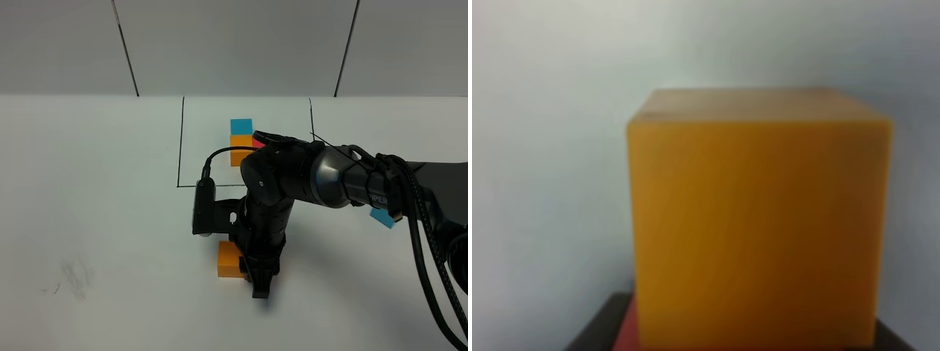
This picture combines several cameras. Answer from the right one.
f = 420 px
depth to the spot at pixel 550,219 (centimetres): 11.2
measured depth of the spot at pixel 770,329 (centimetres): 7.8
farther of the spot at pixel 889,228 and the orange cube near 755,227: spot at pixel 889,228
